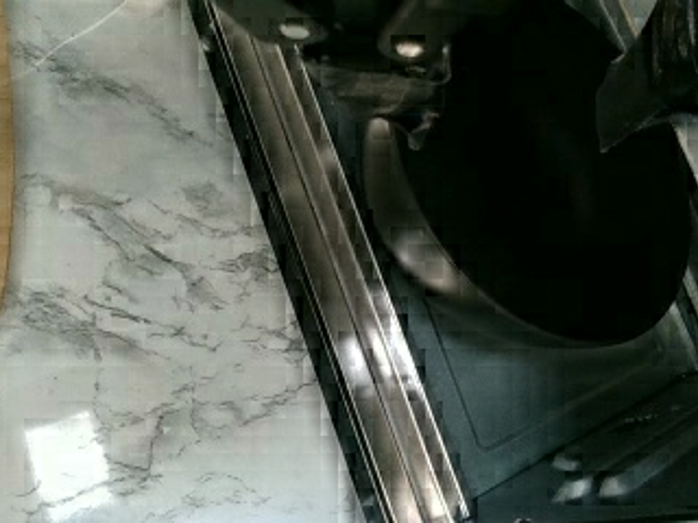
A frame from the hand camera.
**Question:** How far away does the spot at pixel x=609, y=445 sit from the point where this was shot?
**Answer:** 11.3 in

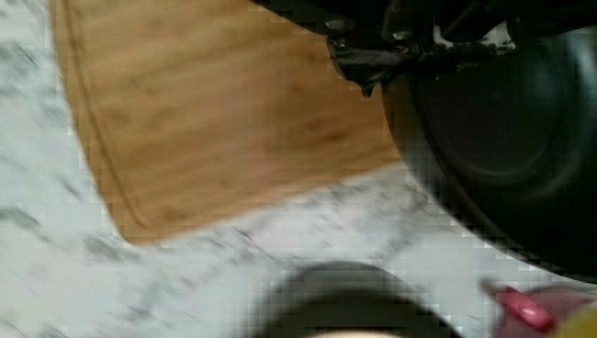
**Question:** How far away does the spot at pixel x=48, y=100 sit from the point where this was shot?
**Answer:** 14.9 in

